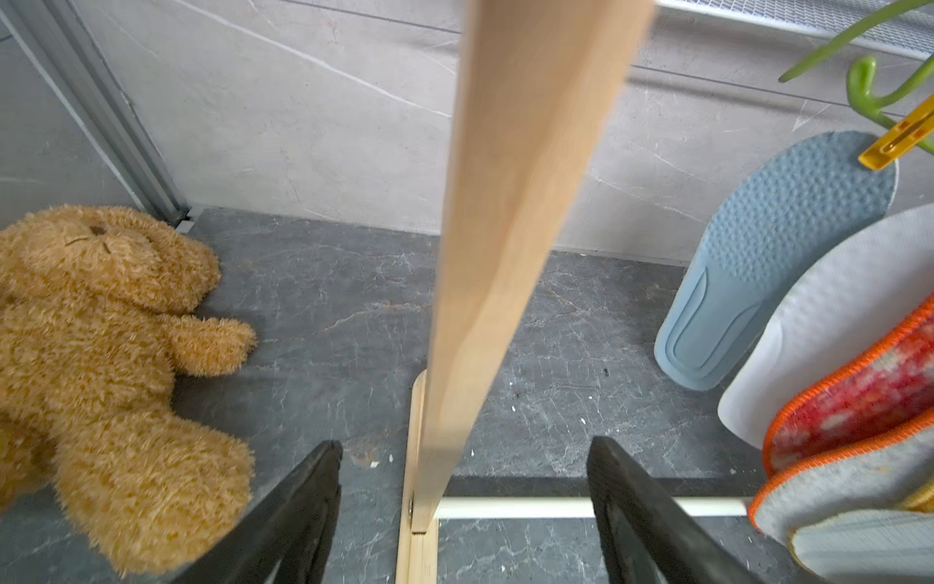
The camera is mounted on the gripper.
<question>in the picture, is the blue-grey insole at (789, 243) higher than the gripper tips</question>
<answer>Yes</answer>
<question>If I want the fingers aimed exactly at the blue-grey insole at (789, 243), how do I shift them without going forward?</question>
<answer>Right 23.6 centimeters and up 0.3 centimeters</answer>
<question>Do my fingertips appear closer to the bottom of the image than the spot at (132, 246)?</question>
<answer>Yes</answer>
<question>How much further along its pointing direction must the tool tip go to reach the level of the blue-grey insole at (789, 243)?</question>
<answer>16.0 centimeters</answer>
